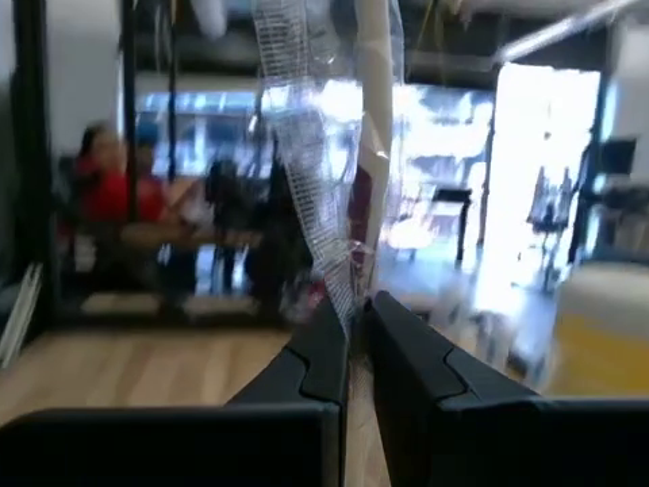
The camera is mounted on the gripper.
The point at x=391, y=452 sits 0.08 metres from the camera.
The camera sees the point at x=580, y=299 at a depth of 0.32 metres.
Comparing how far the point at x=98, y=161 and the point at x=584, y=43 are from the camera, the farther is the point at x=584, y=43.
